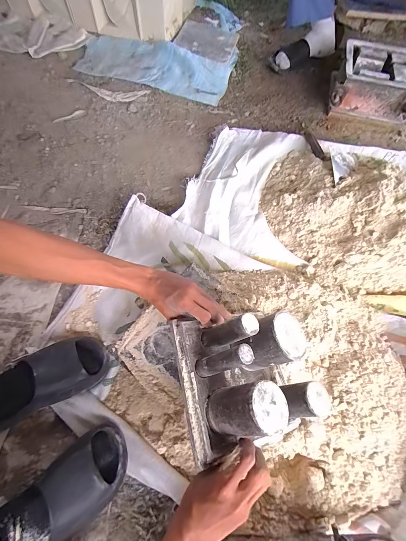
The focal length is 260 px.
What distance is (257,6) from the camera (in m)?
1.26

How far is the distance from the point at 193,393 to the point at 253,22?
1.59 meters

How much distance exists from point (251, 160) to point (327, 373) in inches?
22.93

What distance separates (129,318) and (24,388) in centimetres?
21.6

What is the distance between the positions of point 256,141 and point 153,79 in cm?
48.4

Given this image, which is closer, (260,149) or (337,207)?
(337,207)

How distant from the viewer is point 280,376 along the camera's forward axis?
0.47 m

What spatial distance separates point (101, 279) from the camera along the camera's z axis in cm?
37.7

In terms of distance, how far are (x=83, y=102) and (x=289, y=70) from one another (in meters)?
0.79

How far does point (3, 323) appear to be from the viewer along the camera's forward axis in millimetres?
570

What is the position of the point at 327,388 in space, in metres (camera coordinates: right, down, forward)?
(0.225, 0.211, 0.486)

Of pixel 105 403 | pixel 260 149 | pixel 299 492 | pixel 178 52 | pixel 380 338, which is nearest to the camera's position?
pixel 299 492

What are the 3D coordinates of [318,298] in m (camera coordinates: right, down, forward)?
(0.248, 0.057, 0.568)

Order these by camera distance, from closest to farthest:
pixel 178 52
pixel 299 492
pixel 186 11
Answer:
1. pixel 299 492
2. pixel 178 52
3. pixel 186 11

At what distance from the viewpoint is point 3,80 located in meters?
0.85

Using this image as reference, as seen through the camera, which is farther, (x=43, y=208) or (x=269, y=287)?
(x=43, y=208)

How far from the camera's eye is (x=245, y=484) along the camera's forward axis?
0.32m

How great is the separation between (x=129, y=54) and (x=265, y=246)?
963 mm

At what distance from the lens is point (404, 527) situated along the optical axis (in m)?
0.42

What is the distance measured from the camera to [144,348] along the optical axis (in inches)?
19.63

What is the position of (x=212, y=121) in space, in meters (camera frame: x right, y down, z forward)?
(0.030, -0.511, 0.871)

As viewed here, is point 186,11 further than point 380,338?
Yes

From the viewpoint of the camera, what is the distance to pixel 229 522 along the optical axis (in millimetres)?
314
